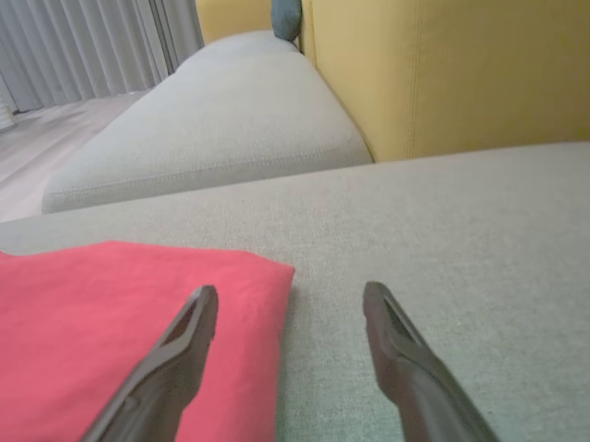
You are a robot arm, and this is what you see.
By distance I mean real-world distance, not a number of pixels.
distance between pixel (534, 112) and pixel (275, 432): 52.0 cm
pixel (170, 291) camera depth: 17.1 cm
distance between pixel (484, 252) and pixel (200, 81): 101.0 cm
depth to pixel (275, 432): 14.3 cm
estimated depth of pixel (200, 81): 106.5 cm
